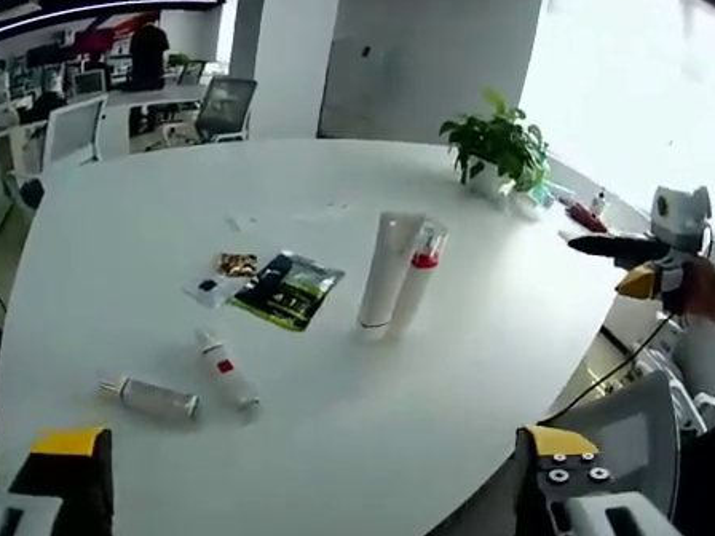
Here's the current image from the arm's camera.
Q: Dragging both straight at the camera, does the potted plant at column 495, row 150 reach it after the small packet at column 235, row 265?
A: yes
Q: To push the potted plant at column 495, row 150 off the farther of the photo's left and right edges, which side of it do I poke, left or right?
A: right
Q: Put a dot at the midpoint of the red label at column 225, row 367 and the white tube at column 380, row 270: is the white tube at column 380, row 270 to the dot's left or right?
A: right
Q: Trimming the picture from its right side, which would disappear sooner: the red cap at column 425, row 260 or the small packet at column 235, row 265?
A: the red cap
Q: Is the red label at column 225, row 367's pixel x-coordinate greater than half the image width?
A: no
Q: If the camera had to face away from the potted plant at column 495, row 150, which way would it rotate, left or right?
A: left
